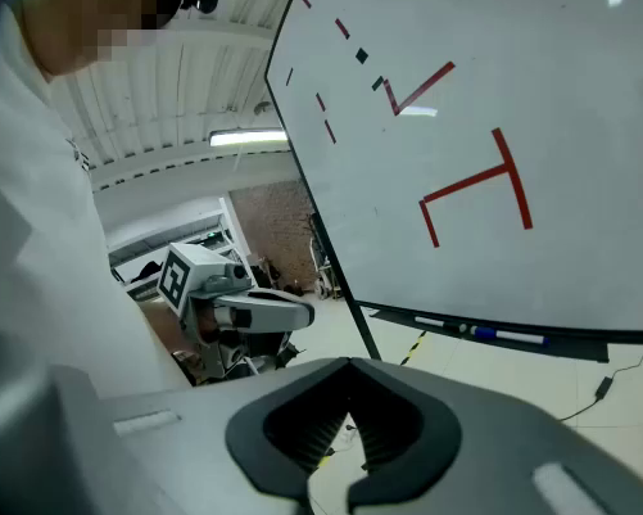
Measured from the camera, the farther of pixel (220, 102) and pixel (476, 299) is pixel (220, 102).
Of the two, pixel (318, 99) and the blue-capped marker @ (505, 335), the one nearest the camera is the blue-capped marker @ (505, 335).
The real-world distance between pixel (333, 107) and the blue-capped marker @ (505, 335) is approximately 52.9 centimeters.
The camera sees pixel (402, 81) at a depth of 21.1 centimeters.
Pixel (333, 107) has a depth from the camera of 36.2 centimeters.
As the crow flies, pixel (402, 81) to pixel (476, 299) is 35.5 centimeters.
